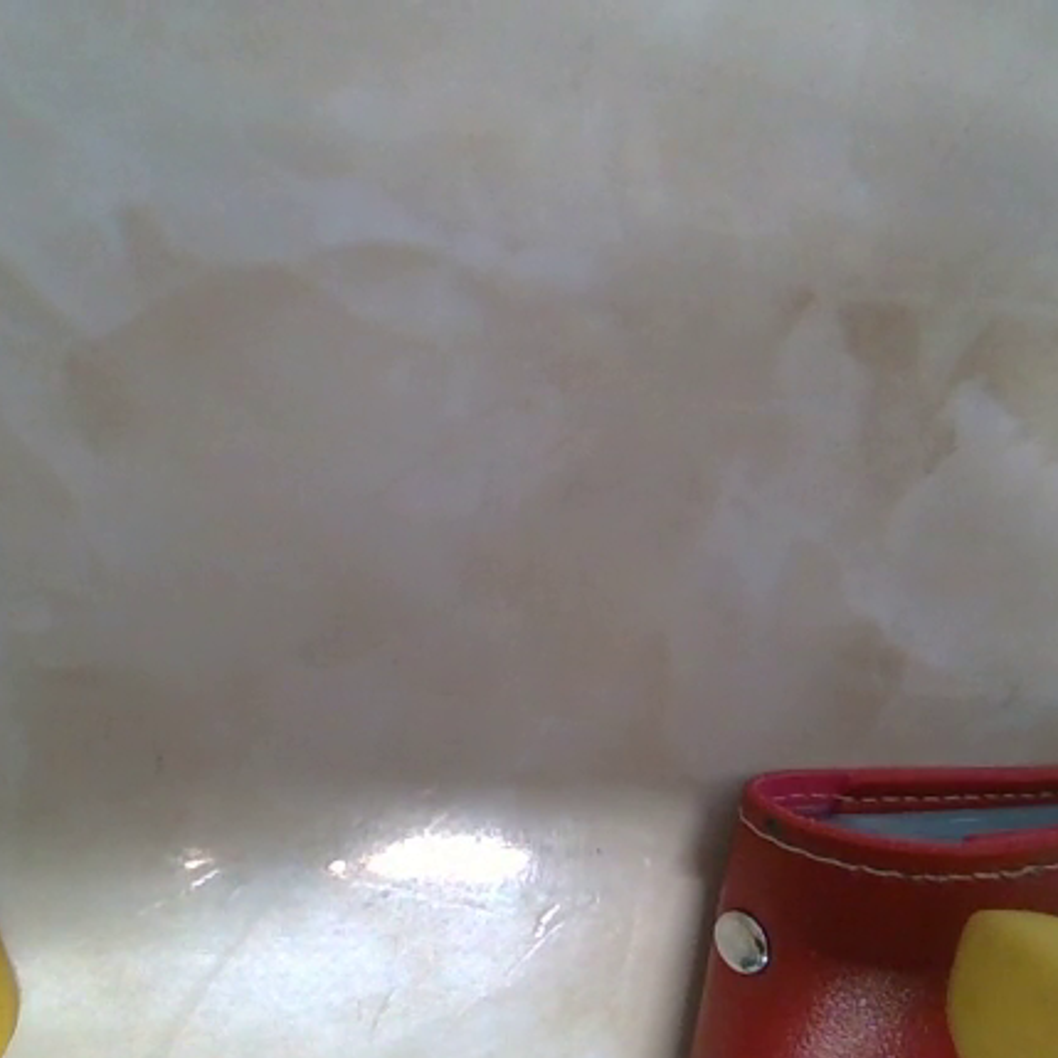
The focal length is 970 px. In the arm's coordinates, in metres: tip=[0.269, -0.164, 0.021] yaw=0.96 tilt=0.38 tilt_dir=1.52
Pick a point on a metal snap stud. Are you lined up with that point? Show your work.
Metal snap stud: pixel (741, 938)
Where the gripper would land: (439, 893)
Error right in the picture ≈ 0.031 m
Error up in the picture ≈ -0.005 m
Picture right, in the arm's axes = (cos(yaw), sin(yaw)) = (cos(0.96), sin(0.96)) = (0.574, 0.819)
Picture up, in the arm's axes = (-sin(yaw), cos(yaw)) = (-0.819, 0.574)
Move = error right × picture right + error up × picture up = 0.031 × (0.574, 0.819) + (-0.005) × (-0.819, 0.574) = (0.022, 0.023) m
Target = tip + move = (0.269, -0.164) + (0.022, 0.023) = (0.291, -0.141) m
Length of the move = √(0.022² + 0.023²) = 0.032 m
Lined up (within 0.02 m)? 0.032 ≥ 0.02, so no
